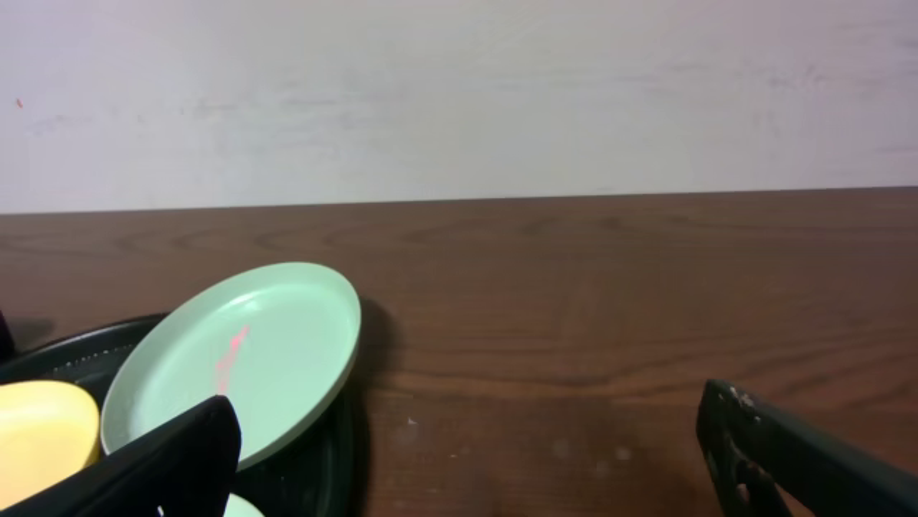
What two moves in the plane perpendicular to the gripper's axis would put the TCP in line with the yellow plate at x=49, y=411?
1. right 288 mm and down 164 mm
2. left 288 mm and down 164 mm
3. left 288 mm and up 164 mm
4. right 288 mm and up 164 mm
2. left 288 mm and down 164 mm
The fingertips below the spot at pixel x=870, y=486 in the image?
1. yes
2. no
2. no
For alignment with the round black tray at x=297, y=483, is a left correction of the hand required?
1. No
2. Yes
2. Yes
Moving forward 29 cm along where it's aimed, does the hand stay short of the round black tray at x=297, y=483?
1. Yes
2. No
2. No
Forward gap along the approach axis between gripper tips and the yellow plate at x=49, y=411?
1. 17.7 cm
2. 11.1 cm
1. 17.7 cm
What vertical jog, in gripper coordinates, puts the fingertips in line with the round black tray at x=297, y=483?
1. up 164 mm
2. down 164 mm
2. down 164 mm
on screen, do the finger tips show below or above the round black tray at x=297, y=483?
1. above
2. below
1. above
